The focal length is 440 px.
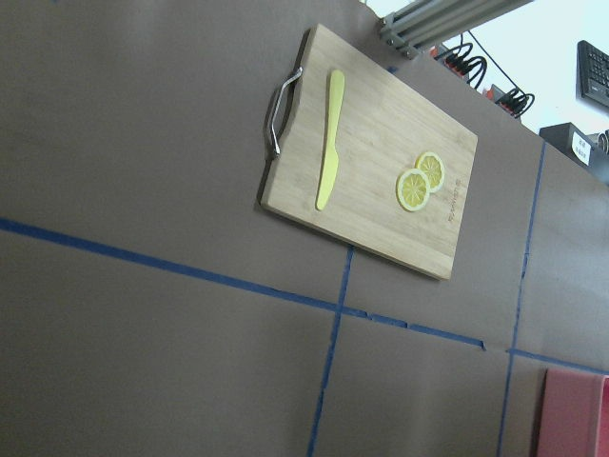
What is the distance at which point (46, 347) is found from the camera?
401 millimetres

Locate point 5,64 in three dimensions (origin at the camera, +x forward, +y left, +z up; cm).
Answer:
(38.7, 26.4, 14.7)

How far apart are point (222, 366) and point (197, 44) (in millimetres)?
354

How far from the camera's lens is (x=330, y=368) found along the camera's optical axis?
0.572 meters

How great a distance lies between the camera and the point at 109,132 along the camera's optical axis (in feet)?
1.420

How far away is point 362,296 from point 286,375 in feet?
0.482

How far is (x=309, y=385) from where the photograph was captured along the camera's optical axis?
55.4 centimetres

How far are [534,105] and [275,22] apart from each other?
0.705 m

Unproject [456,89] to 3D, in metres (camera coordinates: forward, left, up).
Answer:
(0.711, -0.243, 0.228)

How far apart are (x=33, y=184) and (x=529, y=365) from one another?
0.829 metres

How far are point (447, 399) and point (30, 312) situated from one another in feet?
1.919

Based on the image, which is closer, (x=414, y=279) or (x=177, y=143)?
(x=177, y=143)

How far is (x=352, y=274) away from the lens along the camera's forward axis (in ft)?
1.946

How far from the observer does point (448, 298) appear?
2.284 feet

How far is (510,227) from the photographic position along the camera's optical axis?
78.8 cm

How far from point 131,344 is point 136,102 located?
243 millimetres

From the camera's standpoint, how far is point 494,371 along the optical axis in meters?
0.755

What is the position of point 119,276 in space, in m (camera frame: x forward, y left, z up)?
(0.436, 0.183, -0.045)

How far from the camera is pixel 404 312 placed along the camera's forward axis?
0.644 meters

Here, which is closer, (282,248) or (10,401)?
(10,401)

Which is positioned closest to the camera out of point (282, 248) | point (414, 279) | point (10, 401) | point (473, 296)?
point (10, 401)

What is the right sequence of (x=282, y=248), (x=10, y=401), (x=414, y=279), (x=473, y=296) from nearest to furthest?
1. (x=10, y=401)
2. (x=282, y=248)
3. (x=414, y=279)
4. (x=473, y=296)

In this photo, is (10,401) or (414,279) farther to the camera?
(414,279)
